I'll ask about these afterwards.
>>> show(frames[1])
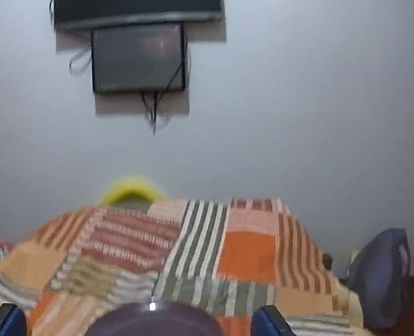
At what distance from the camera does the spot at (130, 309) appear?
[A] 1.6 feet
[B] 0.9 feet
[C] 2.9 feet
[A]
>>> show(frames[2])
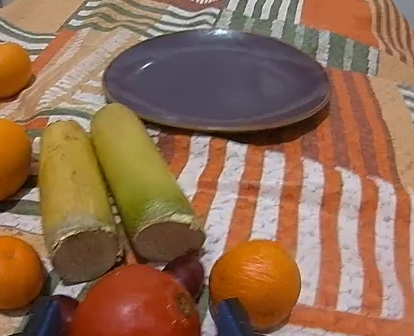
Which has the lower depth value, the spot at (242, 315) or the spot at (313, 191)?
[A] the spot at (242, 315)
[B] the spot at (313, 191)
[A]
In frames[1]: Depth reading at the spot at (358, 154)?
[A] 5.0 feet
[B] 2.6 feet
[A]
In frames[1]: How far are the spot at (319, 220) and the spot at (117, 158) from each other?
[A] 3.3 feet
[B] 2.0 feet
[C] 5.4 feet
[A]
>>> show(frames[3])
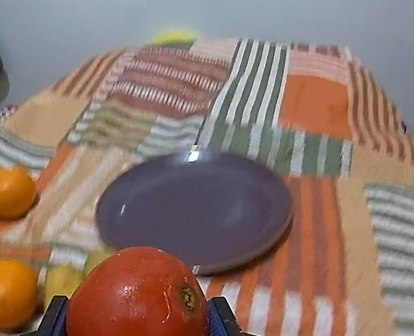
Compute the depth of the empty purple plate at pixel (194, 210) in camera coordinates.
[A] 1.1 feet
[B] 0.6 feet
[A]
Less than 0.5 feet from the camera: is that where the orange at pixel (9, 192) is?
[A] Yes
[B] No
[B]
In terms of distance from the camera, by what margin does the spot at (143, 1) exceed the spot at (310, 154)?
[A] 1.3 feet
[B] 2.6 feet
[B]
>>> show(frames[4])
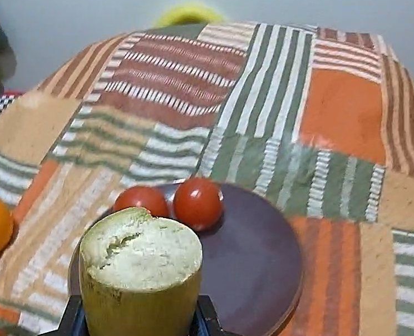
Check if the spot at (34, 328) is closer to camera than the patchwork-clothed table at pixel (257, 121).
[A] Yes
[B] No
[A]
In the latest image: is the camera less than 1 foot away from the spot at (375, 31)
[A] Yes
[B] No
[B]
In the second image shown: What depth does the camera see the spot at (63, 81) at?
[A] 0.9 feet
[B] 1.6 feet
[A]
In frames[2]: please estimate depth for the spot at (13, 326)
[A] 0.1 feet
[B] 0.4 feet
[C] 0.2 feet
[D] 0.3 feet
[B]
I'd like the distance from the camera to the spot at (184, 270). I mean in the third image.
0.3 feet
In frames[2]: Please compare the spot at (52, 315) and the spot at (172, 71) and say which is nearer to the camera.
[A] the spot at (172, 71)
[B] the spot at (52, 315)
[B]
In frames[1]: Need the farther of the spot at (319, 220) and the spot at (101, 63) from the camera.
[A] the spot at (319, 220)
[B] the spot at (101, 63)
[A]
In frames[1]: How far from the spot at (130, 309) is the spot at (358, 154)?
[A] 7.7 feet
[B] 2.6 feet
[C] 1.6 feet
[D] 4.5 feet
[D]
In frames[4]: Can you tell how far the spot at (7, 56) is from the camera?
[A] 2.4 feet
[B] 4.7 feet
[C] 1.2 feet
[B]
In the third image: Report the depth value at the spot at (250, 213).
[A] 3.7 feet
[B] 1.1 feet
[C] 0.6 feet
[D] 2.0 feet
[B]
